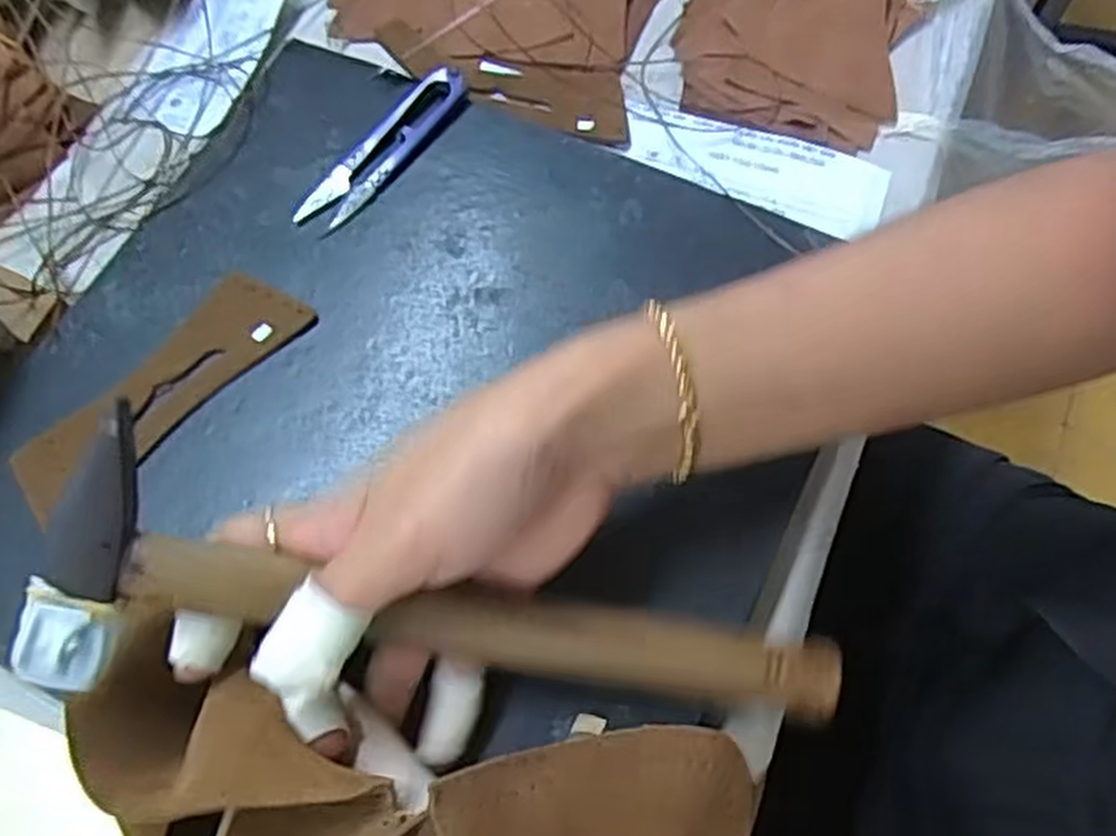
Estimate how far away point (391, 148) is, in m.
0.386
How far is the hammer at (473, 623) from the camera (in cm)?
27.6
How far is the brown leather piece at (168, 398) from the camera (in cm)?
35.1
